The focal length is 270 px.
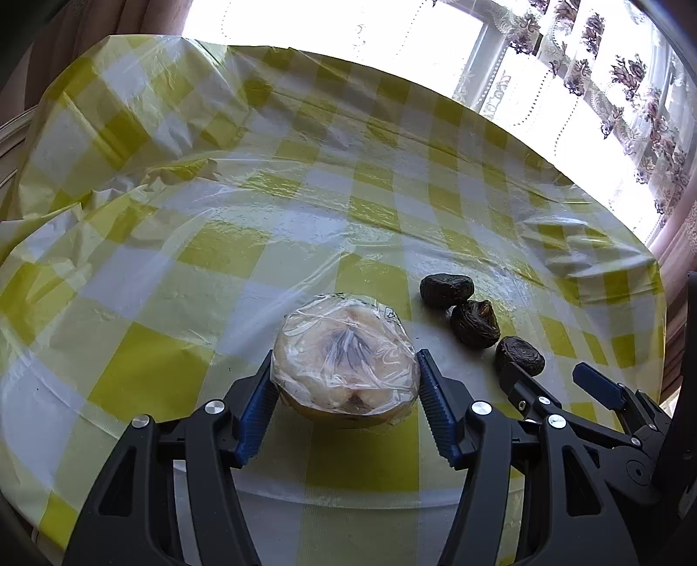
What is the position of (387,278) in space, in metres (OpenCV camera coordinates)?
(0.029, -0.008, 0.209)

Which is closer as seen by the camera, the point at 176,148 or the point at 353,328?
the point at 353,328

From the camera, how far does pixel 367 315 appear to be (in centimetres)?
12.1

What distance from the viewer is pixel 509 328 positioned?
21.5cm

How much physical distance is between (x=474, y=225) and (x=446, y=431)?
349 mm

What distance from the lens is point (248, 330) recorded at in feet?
0.47

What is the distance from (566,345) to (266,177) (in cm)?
39.4

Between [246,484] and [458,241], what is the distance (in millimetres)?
307

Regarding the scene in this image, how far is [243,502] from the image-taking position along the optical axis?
81 mm

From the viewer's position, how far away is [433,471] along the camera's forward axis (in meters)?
0.11

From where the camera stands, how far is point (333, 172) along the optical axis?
0.33 metres

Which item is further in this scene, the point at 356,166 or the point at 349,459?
the point at 356,166

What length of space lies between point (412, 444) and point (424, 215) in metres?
0.27

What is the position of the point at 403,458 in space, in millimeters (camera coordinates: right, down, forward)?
(27, 86, 116)

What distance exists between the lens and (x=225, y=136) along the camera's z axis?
30.3 cm

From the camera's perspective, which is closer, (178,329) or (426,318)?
(178,329)

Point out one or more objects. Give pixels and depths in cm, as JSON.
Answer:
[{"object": "yellow-and-white checked plastic tablecloth", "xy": [227, 248], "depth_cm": 18.1}]

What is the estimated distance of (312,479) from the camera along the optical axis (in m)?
0.10
